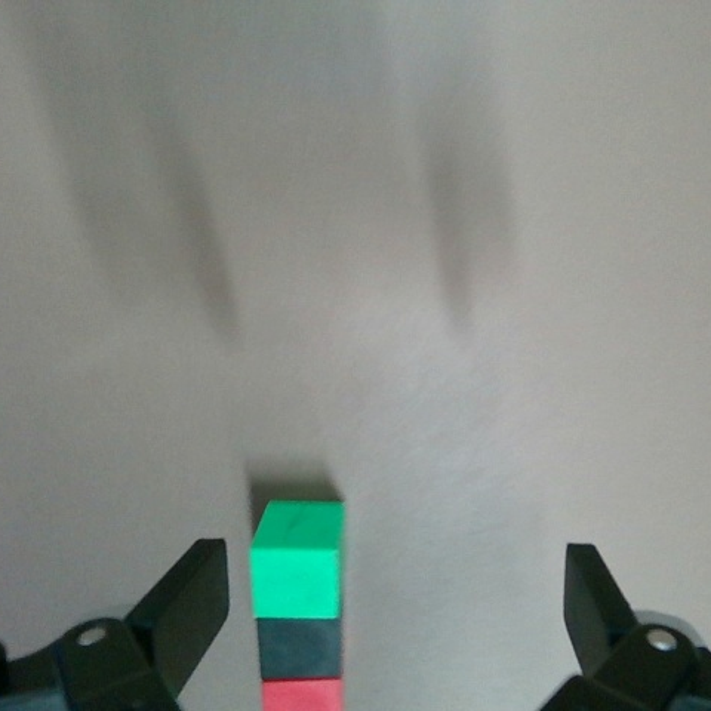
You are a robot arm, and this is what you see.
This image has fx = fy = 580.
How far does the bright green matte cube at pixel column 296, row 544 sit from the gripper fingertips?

85 mm

